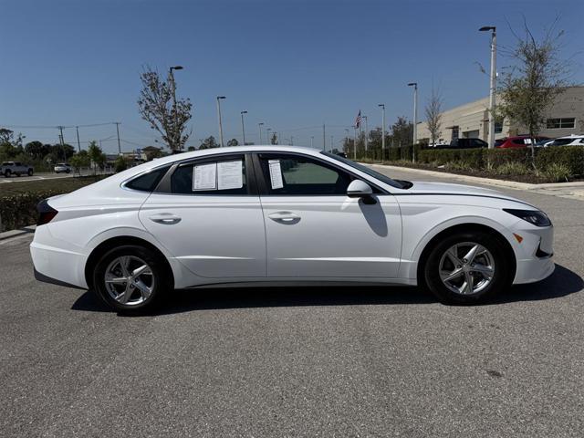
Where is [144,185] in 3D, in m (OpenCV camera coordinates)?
(-1.41, -0.32, 4.11)

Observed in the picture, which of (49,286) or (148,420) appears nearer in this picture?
(148,420)

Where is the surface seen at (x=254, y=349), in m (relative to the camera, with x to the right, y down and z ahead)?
(-0.29, 1.02, 3.34)

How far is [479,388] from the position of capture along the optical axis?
2.71 m

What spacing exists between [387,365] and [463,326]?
948mm

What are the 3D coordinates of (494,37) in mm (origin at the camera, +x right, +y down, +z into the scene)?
(9310, -8343, 19812)

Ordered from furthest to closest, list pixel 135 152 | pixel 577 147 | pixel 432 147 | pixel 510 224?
pixel 135 152
pixel 432 147
pixel 577 147
pixel 510 224

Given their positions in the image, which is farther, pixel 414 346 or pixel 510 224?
pixel 510 224

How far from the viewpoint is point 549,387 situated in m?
2.67

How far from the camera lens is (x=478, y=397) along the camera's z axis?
2.61 metres

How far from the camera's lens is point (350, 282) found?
402 centimetres

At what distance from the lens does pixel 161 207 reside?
398 centimetres

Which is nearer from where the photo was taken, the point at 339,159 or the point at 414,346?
the point at 414,346

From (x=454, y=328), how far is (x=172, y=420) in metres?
2.31

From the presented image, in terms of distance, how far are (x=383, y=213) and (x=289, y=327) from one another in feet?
4.31

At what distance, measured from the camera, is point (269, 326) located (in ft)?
12.3

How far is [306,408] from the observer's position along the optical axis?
258cm

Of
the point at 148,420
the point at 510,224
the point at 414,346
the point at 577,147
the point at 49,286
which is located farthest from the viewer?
the point at 577,147

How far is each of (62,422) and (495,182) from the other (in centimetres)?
1663

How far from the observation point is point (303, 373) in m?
2.97

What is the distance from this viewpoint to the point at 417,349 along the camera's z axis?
3232 millimetres

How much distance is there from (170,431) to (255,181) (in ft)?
7.42

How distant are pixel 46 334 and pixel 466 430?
3486 mm
